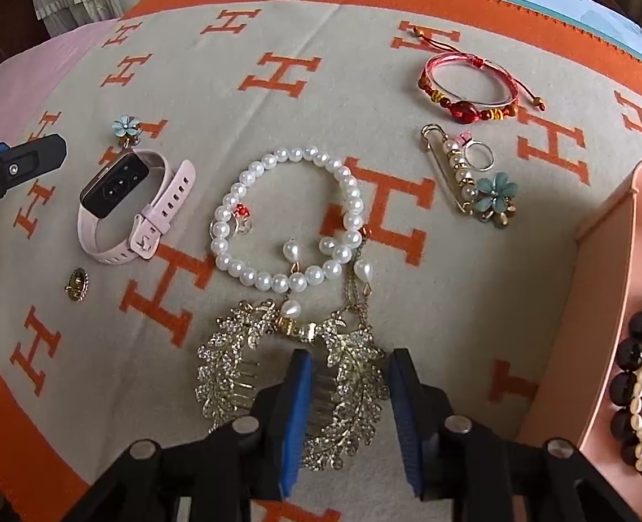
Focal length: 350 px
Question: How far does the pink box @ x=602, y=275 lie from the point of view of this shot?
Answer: 9.6cm or so.

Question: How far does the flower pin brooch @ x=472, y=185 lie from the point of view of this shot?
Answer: 14.5cm or so.

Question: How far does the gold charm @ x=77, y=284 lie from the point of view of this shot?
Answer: 16.1cm or so.

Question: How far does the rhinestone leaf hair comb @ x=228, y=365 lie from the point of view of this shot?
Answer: 13.4cm or so.

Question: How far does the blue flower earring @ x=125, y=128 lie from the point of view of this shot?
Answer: 19.0cm or so.

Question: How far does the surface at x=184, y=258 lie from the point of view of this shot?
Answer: 15.8cm or so.

